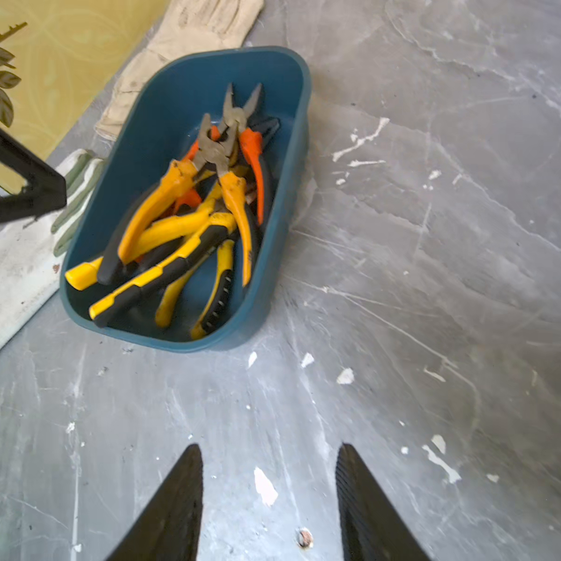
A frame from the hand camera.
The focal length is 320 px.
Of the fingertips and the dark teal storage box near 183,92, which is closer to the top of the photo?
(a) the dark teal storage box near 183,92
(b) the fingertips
(a)
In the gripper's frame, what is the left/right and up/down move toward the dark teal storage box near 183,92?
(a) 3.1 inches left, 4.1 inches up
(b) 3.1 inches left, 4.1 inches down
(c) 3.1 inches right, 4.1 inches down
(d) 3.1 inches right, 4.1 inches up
(a)
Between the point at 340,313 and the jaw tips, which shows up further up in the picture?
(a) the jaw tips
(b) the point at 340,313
(b)
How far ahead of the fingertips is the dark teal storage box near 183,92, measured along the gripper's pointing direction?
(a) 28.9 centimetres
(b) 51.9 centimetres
(a)
